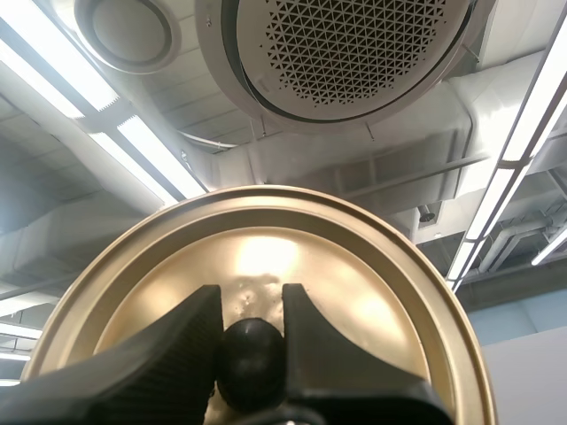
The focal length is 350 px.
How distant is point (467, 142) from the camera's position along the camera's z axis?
2.005 m

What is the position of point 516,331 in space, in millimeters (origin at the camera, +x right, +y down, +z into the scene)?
(3045, 1622, 4590)

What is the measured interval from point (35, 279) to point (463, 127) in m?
3.103

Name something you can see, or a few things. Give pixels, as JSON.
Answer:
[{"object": "golden lid", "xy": [372, 293]}]

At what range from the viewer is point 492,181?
6.999ft

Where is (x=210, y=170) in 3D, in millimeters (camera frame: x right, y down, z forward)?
(-516, -266, 2240)

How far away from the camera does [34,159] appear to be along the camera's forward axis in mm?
2473

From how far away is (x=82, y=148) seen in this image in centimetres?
179.8

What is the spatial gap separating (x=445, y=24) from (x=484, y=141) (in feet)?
3.362

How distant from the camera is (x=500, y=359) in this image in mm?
501

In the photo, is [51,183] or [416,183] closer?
[416,183]

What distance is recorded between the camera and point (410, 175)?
2.173 meters

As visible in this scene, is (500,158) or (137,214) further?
(137,214)

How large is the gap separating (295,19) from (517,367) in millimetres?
1065

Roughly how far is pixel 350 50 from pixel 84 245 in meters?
2.119

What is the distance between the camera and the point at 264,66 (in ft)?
3.989

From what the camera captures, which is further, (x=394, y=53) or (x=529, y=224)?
(x=529, y=224)

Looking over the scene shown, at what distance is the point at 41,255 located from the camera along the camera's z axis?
7.626 feet
